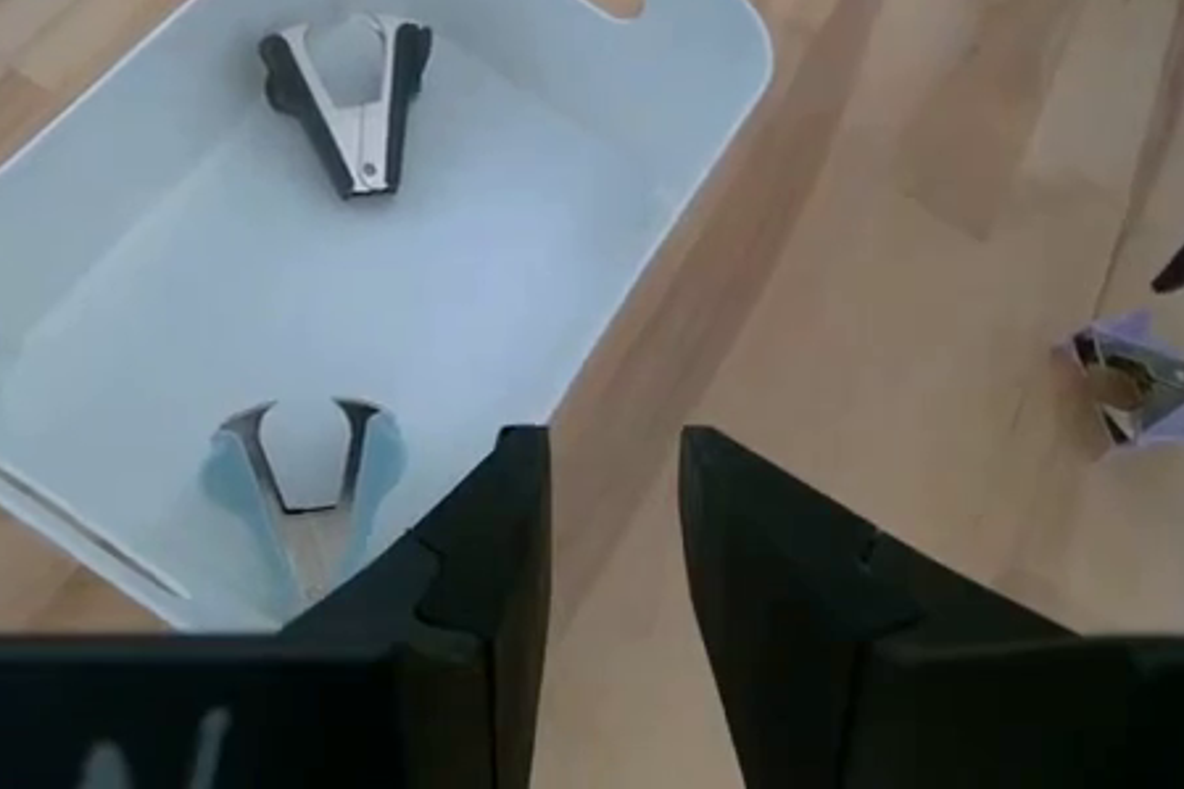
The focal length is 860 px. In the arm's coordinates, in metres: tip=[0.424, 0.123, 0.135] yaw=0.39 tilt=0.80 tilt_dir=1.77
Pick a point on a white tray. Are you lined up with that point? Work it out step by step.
White tray: at (51, 315)
Going straight down, the gripper lands at: (486, 603)
Offset right in the image ≈ -0.125 m
Offset up in the image ≈ 0.073 m
Image right, in the arm's axes = (cos(yaw), sin(yaw)) = (cos(0.39), sin(0.39)) = (0.925, 0.380)
Image up, in the arm's axes = (-sin(yaw), cos(yaw)) = (-0.380, 0.925)
Move = offset right × image right + offset up × image up = -0.125 × (0.925, 0.380) + 0.073 × (-0.380, 0.925) = (-0.143, 0.020) m
Goal = tip + move = (0.424, 0.123) + (-0.143, 0.020) = (0.281, 0.143) m
Length of the move = √((-0.143)² + 0.020²) = 0.144 m
Lined up (within 0.02 m)? 0.144 ≥ 0.02, so no
